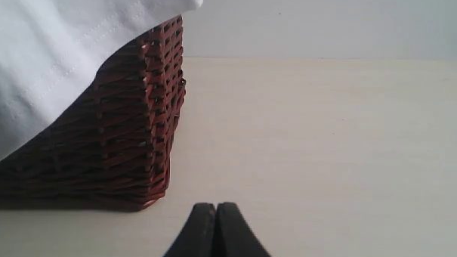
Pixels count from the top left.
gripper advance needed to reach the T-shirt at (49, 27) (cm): 10.2
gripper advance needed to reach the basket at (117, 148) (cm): 19.2
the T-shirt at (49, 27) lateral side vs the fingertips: left
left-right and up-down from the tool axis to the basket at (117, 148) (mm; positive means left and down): (+80, +57)
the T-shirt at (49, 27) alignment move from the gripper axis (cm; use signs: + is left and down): (+8.5, -5.1)
